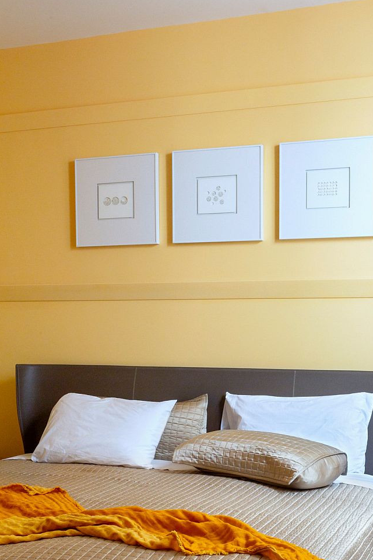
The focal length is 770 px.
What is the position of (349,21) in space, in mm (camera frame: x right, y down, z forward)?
(869, -1364, 4180)

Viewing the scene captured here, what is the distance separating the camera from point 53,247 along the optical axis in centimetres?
473

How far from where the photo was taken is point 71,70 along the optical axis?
4745 millimetres

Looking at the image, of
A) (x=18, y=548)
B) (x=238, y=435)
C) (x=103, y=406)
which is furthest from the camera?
(x=103, y=406)

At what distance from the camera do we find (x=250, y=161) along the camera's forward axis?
4.28m

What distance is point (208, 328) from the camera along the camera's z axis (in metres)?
4.35

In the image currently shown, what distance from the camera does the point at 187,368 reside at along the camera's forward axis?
424cm

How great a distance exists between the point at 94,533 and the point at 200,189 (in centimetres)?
238

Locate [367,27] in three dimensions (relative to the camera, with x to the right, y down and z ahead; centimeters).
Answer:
(95, -132, 415)

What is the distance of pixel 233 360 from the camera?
4.28 metres

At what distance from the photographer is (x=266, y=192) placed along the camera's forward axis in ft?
14.1

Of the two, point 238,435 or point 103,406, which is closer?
point 238,435

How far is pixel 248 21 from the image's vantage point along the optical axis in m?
4.38

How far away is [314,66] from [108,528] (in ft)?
9.25

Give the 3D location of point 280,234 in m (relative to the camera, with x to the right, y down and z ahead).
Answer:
(0.51, -0.24, 4.21)

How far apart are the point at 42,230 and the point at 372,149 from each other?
2024mm

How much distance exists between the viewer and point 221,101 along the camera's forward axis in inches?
173

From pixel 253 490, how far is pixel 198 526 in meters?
0.67

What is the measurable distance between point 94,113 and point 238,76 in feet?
2.95

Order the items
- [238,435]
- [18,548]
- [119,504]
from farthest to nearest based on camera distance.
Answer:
[238,435] > [119,504] > [18,548]

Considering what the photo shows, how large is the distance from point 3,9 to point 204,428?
2540mm

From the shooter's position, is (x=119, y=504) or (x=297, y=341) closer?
(x=119, y=504)

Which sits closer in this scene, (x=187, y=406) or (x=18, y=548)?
(x=18, y=548)
